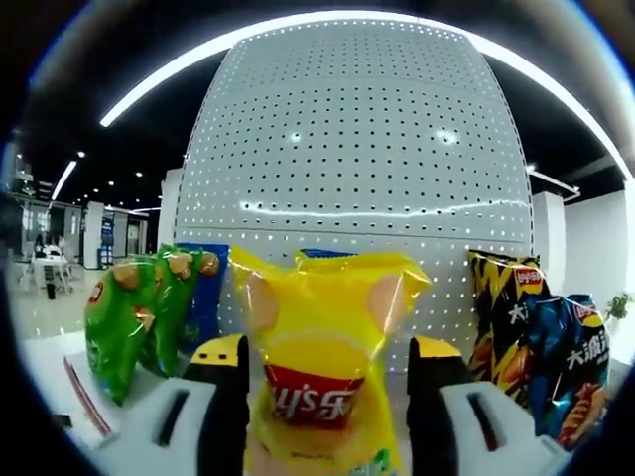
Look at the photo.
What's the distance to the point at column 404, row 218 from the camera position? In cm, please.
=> about 28.3 centimeters
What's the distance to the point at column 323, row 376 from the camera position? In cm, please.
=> about 7.3 centimeters
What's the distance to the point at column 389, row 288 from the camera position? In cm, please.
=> about 10.9 centimeters
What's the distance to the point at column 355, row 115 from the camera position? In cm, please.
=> about 30.2 centimeters
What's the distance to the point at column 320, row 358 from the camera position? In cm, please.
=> about 7.8 centimeters
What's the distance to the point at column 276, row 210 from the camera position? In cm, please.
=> about 31.3 centimeters
